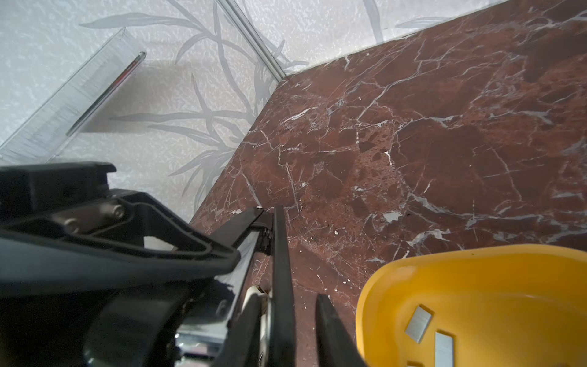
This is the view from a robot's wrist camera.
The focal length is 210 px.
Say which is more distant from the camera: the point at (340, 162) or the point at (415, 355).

the point at (340, 162)

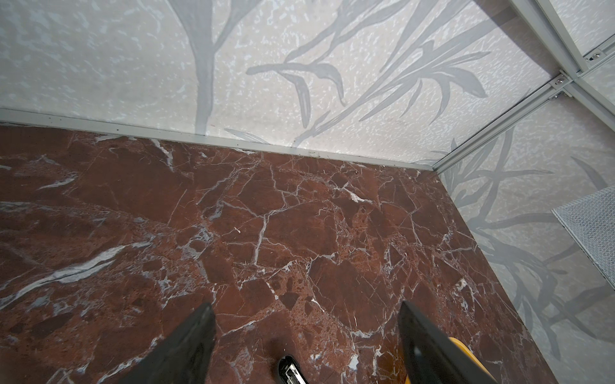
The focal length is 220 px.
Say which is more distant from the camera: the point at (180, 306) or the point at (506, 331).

the point at (506, 331)

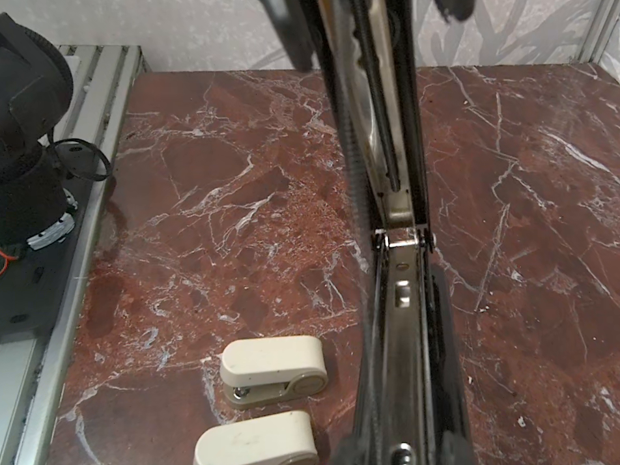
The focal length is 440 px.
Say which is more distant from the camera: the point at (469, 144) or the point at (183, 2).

the point at (183, 2)

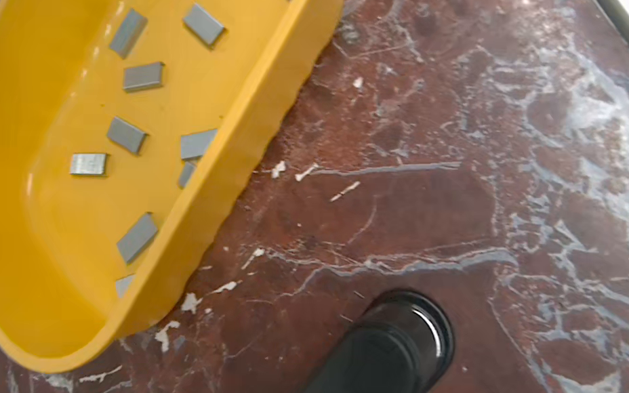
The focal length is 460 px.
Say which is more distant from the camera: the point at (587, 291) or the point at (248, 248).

the point at (248, 248)

